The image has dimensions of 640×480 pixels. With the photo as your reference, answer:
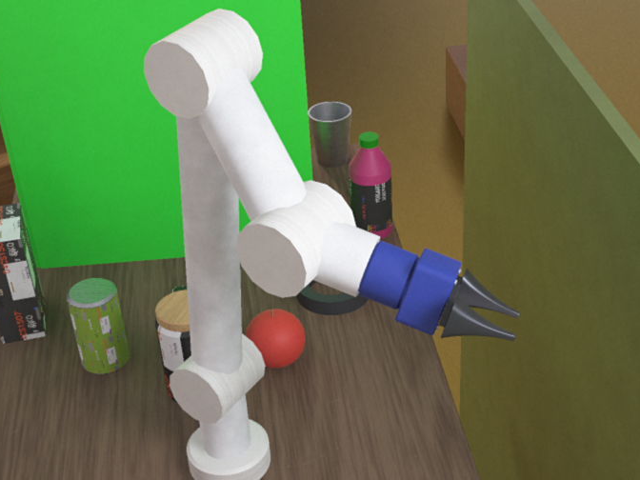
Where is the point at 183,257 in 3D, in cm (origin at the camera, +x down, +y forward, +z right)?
(2.8, 171.7, -21.6)

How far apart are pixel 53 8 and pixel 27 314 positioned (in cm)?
43.0

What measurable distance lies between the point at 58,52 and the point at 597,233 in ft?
2.532

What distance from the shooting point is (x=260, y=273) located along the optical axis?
3.212 feet

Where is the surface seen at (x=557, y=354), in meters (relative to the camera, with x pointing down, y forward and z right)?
(0.167, 1.576, 0.345)

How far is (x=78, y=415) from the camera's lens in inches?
56.11

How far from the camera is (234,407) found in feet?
4.122

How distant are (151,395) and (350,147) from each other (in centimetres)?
71.1

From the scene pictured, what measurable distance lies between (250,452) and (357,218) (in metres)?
0.525

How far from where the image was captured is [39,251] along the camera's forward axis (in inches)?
66.82

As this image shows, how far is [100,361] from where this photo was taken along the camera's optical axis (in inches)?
58.00

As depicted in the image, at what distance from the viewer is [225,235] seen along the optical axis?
110.7cm

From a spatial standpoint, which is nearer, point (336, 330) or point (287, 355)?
point (287, 355)

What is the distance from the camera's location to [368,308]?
1.582m

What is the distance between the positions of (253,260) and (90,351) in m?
0.566

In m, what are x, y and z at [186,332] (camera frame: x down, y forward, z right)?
(0.116, 1.358, -0.167)

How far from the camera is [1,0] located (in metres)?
1.470

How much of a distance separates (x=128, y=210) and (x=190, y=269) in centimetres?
55.5

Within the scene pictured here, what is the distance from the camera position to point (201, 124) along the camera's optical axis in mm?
1005
